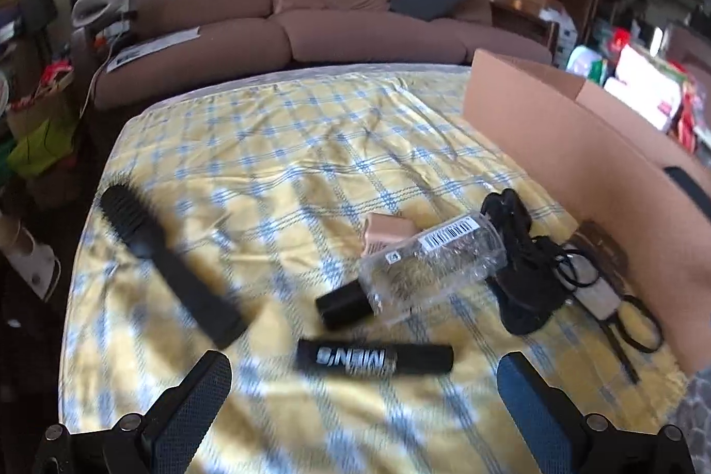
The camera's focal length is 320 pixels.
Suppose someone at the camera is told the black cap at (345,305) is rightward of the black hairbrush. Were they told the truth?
Yes

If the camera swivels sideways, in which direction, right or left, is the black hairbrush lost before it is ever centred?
Right

